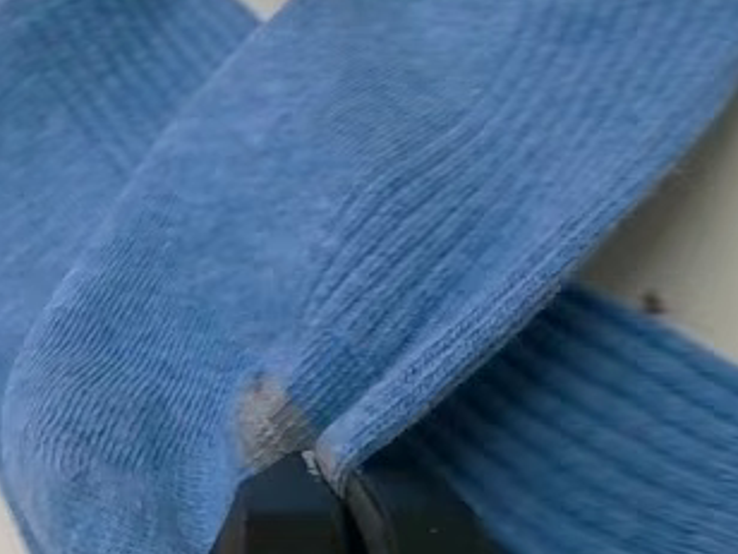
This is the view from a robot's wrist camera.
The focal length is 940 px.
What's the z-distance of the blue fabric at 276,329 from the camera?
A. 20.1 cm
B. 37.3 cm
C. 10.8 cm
C
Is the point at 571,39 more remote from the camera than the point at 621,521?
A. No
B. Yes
B
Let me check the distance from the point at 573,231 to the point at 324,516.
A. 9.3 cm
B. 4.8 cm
B
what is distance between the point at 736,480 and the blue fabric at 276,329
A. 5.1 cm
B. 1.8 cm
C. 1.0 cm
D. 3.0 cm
A
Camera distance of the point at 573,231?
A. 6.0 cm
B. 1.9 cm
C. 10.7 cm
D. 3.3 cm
C
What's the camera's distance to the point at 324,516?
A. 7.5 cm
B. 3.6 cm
A
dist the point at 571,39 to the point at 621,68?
0.8 cm
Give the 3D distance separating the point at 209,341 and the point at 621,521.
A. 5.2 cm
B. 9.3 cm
A
